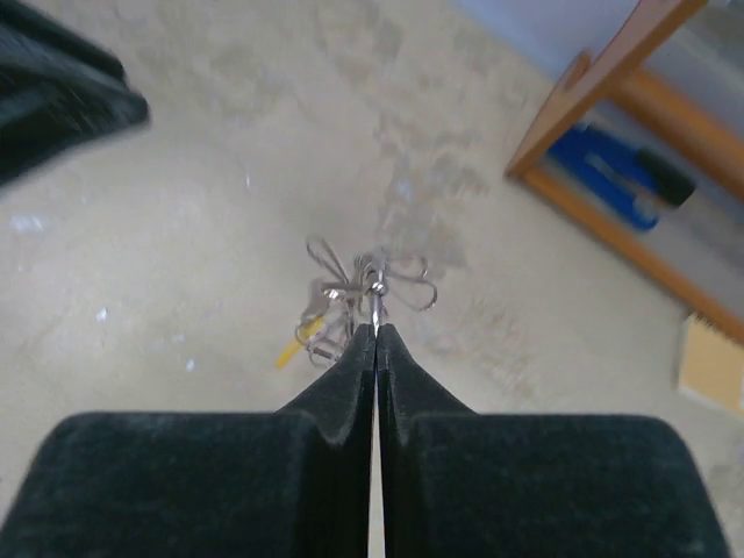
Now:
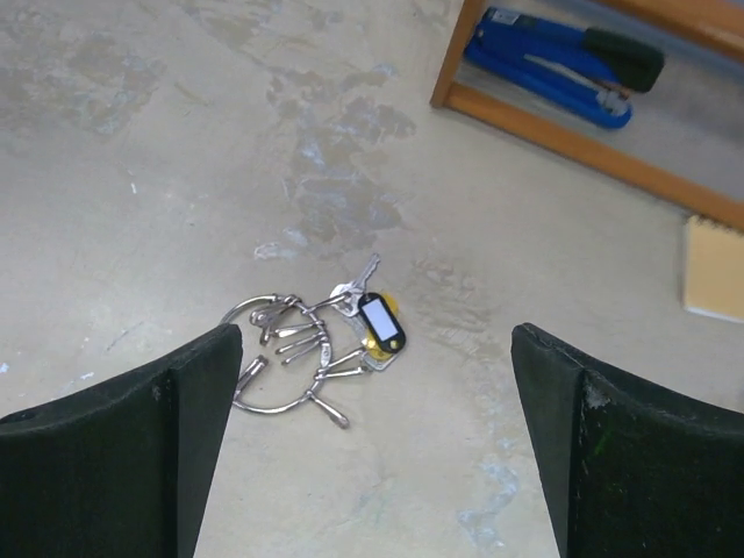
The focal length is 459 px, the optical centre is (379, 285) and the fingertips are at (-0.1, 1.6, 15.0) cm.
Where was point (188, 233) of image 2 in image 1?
[289, 232]
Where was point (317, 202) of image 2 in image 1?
[402, 232]
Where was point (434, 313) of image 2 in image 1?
[483, 349]
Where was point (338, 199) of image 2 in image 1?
[419, 233]
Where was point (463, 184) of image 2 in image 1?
[520, 245]
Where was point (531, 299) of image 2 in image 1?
[560, 353]
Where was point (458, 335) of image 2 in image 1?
[500, 371]
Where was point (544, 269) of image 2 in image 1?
[574, 331]
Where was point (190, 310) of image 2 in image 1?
[276, 299]
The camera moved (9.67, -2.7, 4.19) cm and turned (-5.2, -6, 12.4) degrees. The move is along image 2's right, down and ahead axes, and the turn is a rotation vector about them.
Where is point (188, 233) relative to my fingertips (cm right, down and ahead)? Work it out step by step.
In image 1: (289, 232)
Lens distortion: small
Corrected for the turn = (289, 232) rotated by (5.2, 6, -12.4) degrees = (323, 206)
Disparity in x = 323 − 188 = 135 px
Pixels from centre = 323 − 379 = -56 px
Depth = (focal length × move right − pixels from centre × move ahead) ÷ disparity = (459 × 9.67 − (-56) × 4.19) ÷ 135 = (4438.53 − (-234.64)) ÷ 135 = 4673.17 ÷ 135 = 34.6 cm
Right of the camera ≈ -14.6 cm
Down from the camera ≈ -4.0 cm
From the fingertips = (right, down, depth) − fingertips = (-14.6, -4.0, 34.6) − (-0.1, 1.6, 15.0) = (-14.5, -5.6, 19.6) cm
Between the fingers? no
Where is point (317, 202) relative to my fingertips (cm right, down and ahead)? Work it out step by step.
In image 1: (402, 232)
Lens distortion: small
Corrected for the turn = (402, 232) rotated by (5.2, 6, -12.4) degrees = (434, 180)
Disparity in x = 434 − 317 = 117 px
Pixels from centre = 434 − 379 = 55 px
Depth = (focal length × move right − pixels from centre × move ahead) ÷ disparity = (459 × 9.67 − 55 × 4.19) ÷ 117 = (4438.53 − 230.45) ÷ 117 = 4208.08 ÷ 117 = 36.0 cm
Right of the camera = (x − centre x) × depth ÷ focal length = (317 − 379) × 36.0 ÷ 459 = -4.9 cm
Down from the camera = (y − centre y) × depth ÷ focal length = (202 − 285) × 36.0 ÷ 459 = -6.5 cm
From the fingertips = (right, down, depth) − fingertips = (-4.9, -6.5, 36.0) − (-0.1, 1.6, 15.0) = (-4.8, -8.1, 21.0) cm
Between the fingers? no
